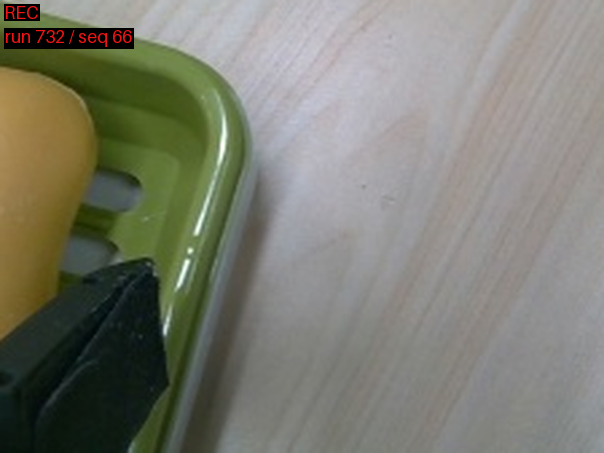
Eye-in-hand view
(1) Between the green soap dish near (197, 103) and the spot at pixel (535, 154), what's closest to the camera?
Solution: the green soap dish near (197, 103)
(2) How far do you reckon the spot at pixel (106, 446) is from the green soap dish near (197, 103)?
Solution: approximately 7.3 centimeters
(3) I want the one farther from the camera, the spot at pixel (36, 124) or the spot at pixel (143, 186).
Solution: the spot at pixel (143, 186)
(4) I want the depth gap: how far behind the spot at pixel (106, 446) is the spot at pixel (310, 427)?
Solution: approximately 7.4 centimeters
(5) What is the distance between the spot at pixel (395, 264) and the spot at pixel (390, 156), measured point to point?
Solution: approximately 3.0 centimeters
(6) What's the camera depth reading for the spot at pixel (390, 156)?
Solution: approximately 16.1 centimeters
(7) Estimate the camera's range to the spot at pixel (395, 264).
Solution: approximately 15.7 centimeters
